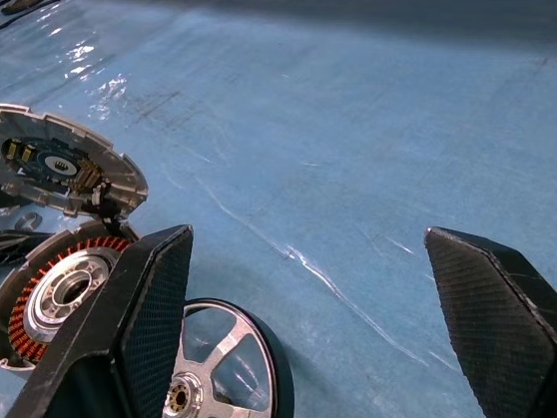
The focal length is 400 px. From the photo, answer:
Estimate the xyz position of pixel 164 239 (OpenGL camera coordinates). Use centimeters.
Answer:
(-2.6, -0.7, -8.8)

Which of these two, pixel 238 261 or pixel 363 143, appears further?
pixel 363 143

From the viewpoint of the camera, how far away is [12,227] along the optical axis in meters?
0.314

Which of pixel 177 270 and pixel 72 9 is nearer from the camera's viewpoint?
pixel 177 270

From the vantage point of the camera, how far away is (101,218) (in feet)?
0.758

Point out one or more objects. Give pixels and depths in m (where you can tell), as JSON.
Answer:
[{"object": "rotor", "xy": [217, 370]}, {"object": "lid", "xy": [44, 163], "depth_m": 0.196}, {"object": "housing", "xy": [50, 290], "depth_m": 0.213}]

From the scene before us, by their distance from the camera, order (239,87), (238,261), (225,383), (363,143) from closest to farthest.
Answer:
(225,383)
(238,261)
(363,143)
(239,87)

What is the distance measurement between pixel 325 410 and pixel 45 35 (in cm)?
76.3

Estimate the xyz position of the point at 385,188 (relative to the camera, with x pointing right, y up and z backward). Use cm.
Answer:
(6.8, 1.3, -25.1)

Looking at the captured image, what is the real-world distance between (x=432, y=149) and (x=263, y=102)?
158 millimetres

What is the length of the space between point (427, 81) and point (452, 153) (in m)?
0.090

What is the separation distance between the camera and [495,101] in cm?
28.4

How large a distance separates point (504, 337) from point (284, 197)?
200mm

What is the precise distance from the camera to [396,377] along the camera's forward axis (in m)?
0.175

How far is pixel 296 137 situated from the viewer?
309mm

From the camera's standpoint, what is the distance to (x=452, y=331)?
3.72 inches

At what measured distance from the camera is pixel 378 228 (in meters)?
0.231

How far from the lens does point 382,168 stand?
10.39 inches
